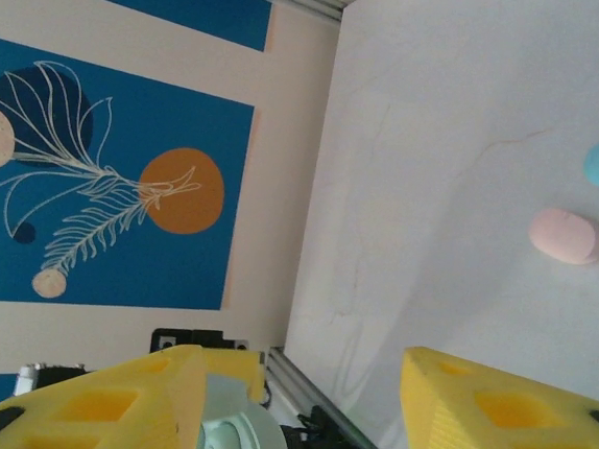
In this picture, how far from the camera is pixel <423, 157> (cm)? Reply in plain English.
=> Around 54.8 cm.
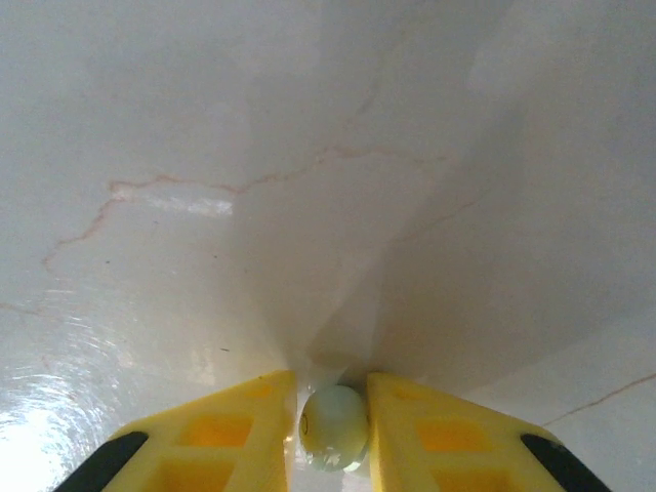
In this picture, how far from the camera is pixel <220, 396> (cm)? Reply in plain English.
=> Around 7.6 cm.
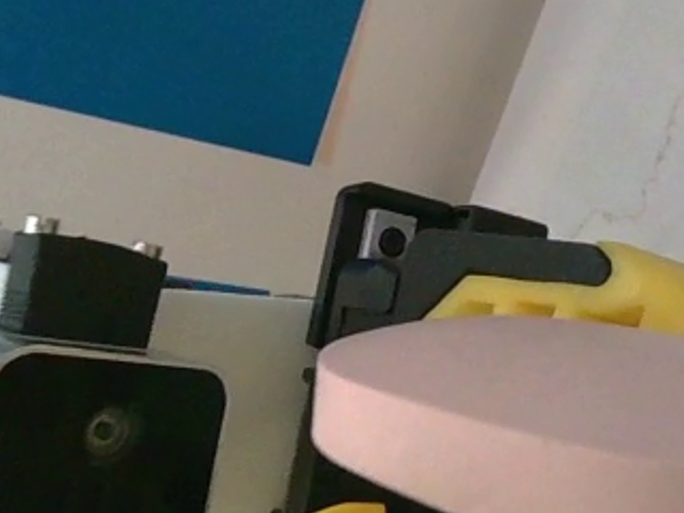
In this picture, how far from the camera is pixel <546, 82> (cm)? Reply in plain English.
=> Around 65.3 cm.
